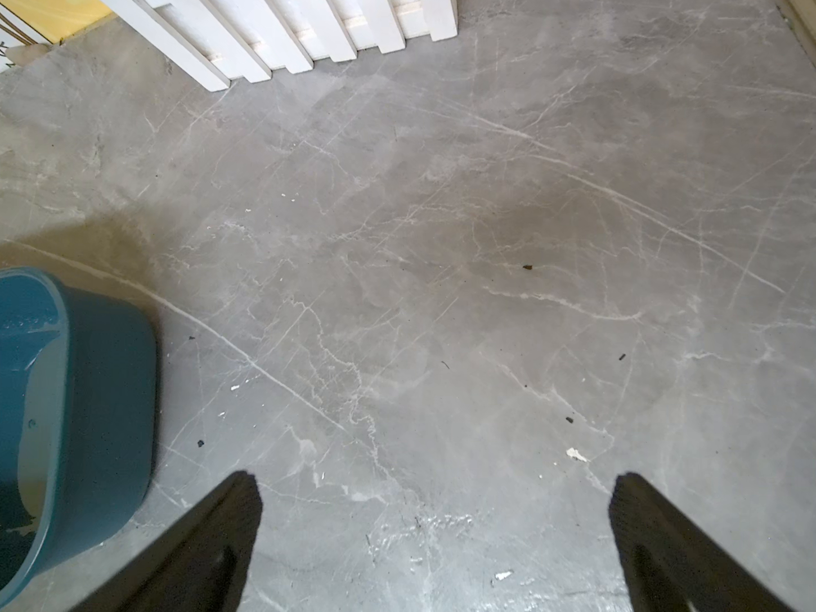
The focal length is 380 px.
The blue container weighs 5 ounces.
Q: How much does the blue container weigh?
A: 5 ounces
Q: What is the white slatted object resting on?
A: The grey marble-patterned surface
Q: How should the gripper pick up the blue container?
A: Grip it gently by its rim or wall and keep it upright in case there is something inside.
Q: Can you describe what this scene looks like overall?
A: A grey, marble-patterned surface with pale veins fills most of the view, scattered with small dark specks and white flecks. A blue container stands at the left edge, and part of a white slatted object shows at the top. Two dark gripper fingers reach in from the bottom.
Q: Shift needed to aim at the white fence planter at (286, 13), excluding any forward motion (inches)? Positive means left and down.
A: [+3.8, -4.7]
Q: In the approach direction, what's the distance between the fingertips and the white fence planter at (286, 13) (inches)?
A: 9.1
